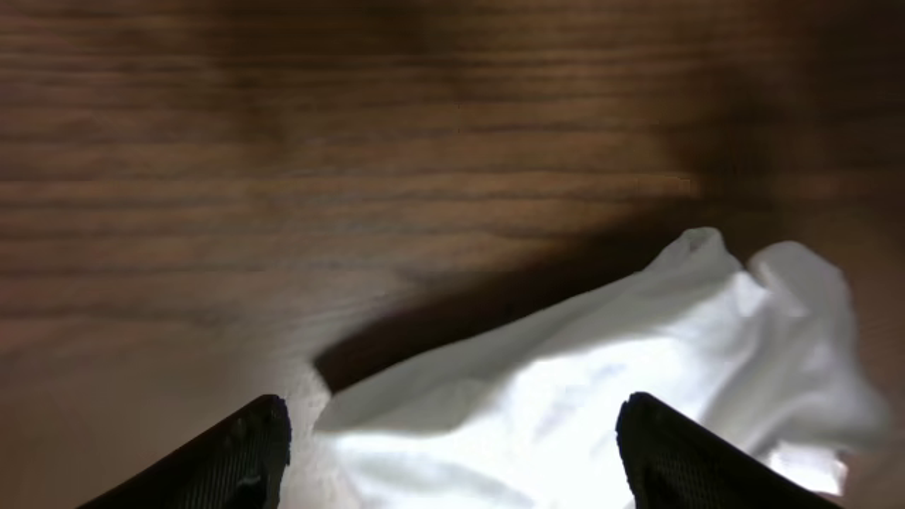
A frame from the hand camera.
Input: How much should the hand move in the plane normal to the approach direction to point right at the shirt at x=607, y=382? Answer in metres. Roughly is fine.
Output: You'd move 0.06 metres to the right and 0.05 metres down.
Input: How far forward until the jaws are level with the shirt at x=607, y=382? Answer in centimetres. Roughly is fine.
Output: 7 centimetres from the fingertips.
